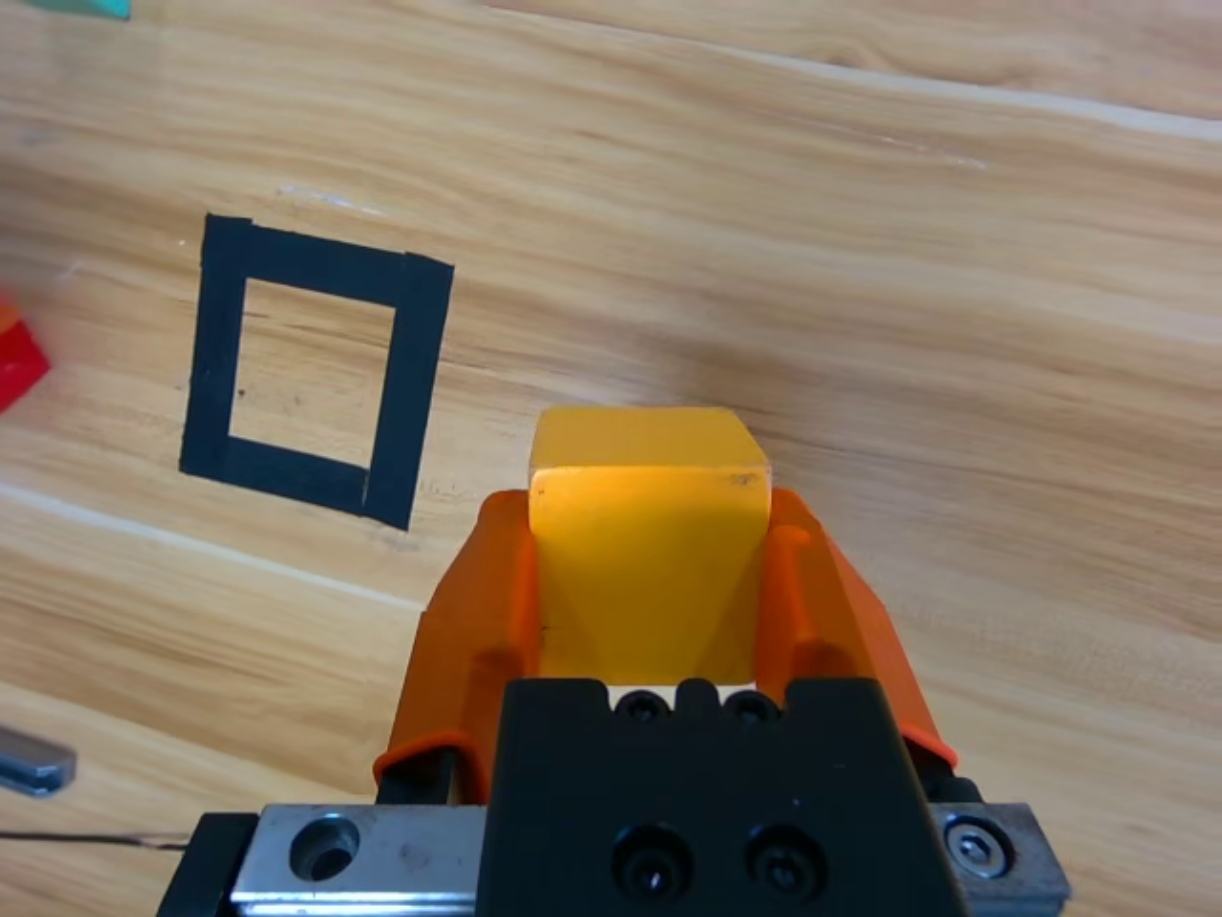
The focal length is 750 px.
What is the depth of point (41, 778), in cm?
32.5
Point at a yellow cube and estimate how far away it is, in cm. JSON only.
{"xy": [652, 497], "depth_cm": 12.9}
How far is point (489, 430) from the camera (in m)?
0.279
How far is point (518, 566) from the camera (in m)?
0.120
